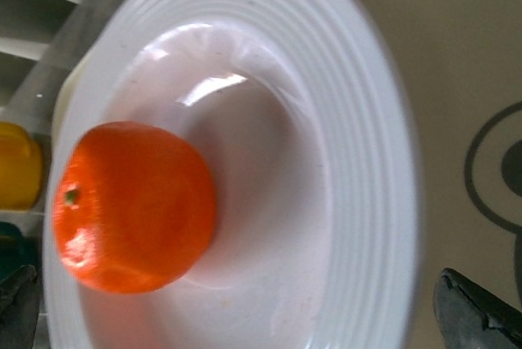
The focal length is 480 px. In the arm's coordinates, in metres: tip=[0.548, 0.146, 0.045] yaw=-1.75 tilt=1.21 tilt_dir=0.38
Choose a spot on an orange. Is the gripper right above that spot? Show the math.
Orange: pixel (134, 202)
Where the gripper would land: (358, 300)
Error right in the image ≈ -0.070 m
Error up in the image ≈ 0.040 m
Image right, in the arm's axes = (cos(yaw), sin(yaw)) = (cos(-1.75), sin(-1.75)) = (-0.178, -0.984)
Image up, in the arm's axes = (-sin(yaw), cos(yaw)) = (0.984, -0.178)
Move = error right × image right + error up × image up = -0.070 × (-0.178, -0.984) + 0.040 × (0.984, -0.178) = (0.052, 0.062) m
New position = tip + move = (0.548, 0.146) + (0.052, 0.062) = (0.600, 0.208) m
Length of the move = √(0.052² + 0.062²) = 0.081 m
Lined up (within 0.02 m)? 0.081 ≥ 0.02, so no
